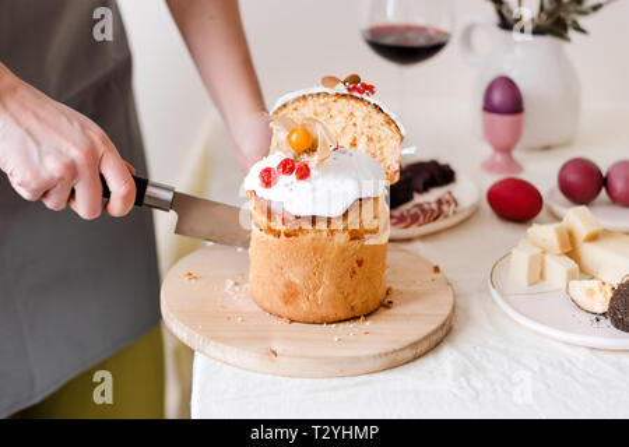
The longest measurement of the egg cup is around 0.07 meters.
Width-wise, the knife comes in at 0.04 meters.
A grasp on the easter cake requires a jaw opening of about 0.12 meters.
